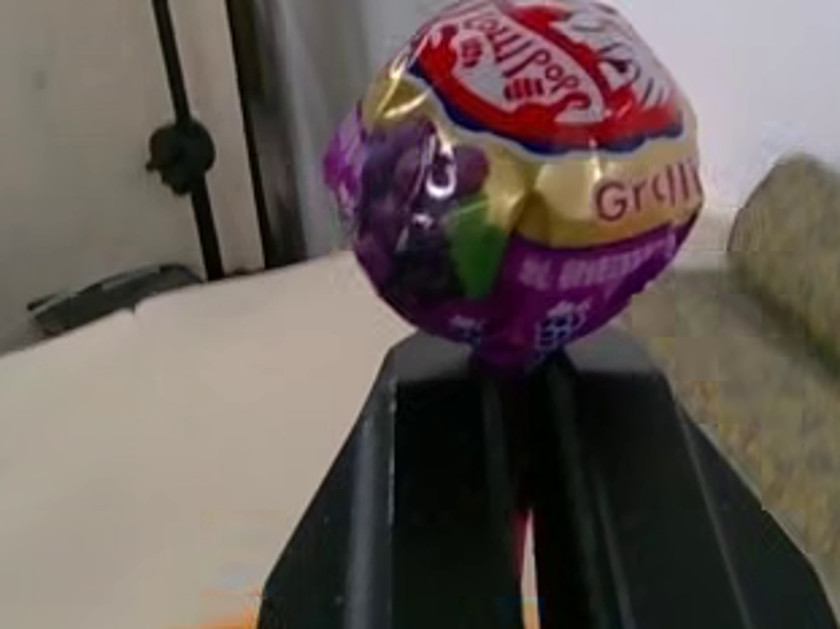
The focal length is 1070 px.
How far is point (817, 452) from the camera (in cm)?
42.2
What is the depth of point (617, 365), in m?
0.080
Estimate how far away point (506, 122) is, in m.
0.072
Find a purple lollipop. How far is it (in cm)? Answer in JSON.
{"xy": [525, 182], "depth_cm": 7.0}
